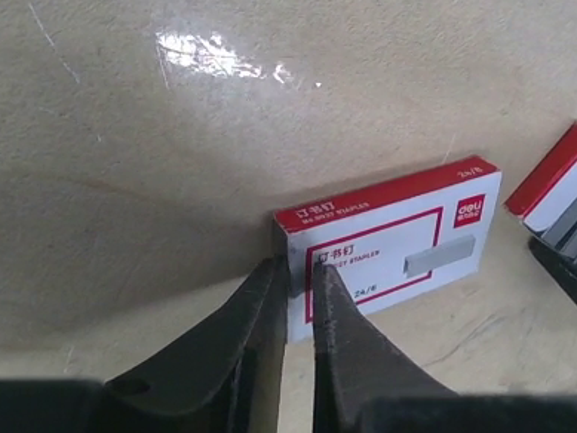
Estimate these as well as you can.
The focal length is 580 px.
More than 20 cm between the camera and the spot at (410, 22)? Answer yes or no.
No.
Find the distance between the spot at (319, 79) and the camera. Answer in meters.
Around 0.131 m.
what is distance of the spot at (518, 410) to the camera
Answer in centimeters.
Around 3.3 cm.
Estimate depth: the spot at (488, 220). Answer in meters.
Around 0.171 m.
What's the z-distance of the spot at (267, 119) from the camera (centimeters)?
Around 13.1 cm.
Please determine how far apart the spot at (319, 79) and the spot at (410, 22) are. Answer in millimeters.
Around 26 mm.
